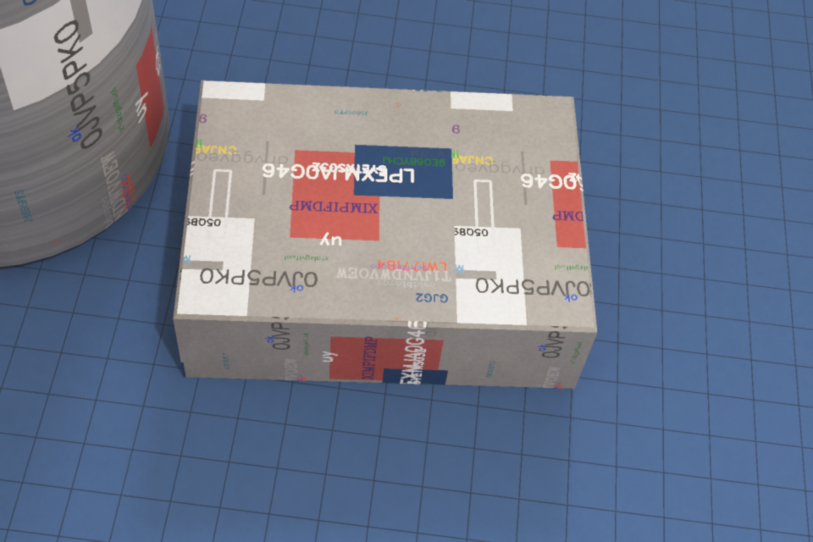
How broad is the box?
I'd put it at 87 millimeters.
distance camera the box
Maybe 262 millimeters.
